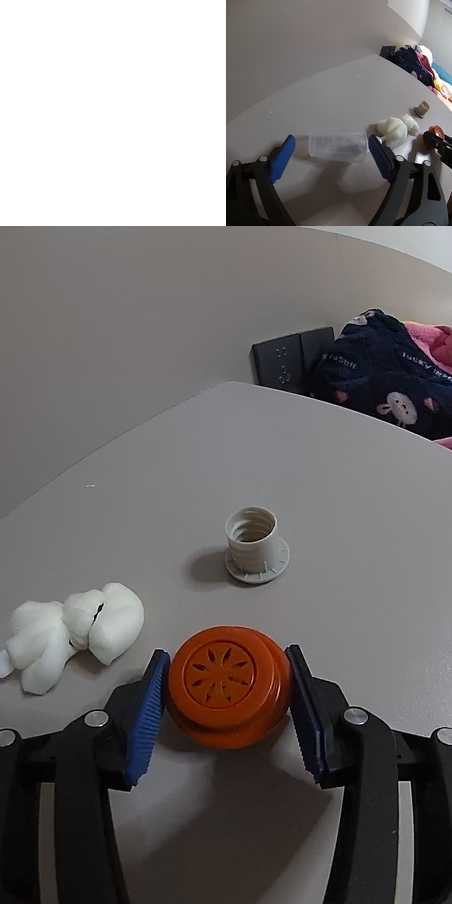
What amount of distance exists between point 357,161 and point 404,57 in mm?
534

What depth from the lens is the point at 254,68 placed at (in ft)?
0.38

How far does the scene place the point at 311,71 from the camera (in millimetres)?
213

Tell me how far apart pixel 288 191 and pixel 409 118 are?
19.7 cm

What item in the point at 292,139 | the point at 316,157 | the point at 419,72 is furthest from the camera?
the point at 419,72

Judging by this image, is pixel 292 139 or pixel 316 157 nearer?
pixel 292 139

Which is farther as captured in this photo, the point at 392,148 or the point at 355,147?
the point at 392,148

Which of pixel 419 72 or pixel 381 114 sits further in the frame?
pixel 419 72

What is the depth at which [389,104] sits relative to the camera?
196mm

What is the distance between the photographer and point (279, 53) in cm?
13.3

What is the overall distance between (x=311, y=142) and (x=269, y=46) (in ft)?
0.50

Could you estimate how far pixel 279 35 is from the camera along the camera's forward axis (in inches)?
4.39

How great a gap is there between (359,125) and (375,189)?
0.10m

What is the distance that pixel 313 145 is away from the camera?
0.392ft

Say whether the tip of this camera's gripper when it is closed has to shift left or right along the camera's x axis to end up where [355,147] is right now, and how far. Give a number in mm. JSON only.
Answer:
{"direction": "right", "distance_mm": 26}

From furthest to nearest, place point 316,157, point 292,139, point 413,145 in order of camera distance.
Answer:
point 413,145
point 316,157
point 292,139

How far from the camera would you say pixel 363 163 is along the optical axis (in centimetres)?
12.3

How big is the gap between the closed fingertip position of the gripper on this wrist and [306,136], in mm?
35

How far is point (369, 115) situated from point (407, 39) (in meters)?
0.86

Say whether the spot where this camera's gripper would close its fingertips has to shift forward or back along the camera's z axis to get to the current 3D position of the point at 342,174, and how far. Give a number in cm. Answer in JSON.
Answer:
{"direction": "back", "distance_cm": 2.0}

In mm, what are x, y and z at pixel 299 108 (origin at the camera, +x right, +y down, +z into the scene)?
(-62, -8, 164)

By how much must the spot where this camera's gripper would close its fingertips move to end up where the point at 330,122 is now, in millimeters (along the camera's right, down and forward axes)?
(-4, -18, 24)

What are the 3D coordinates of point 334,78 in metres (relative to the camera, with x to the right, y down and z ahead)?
(-0.010, -0.076, 0.223)

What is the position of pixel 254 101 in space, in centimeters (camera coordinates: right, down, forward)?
(-15.3, -2.1, 15.0)

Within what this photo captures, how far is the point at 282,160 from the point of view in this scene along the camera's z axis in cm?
7.3

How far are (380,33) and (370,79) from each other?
22.7 centimetres

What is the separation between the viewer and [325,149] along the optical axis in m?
0.11
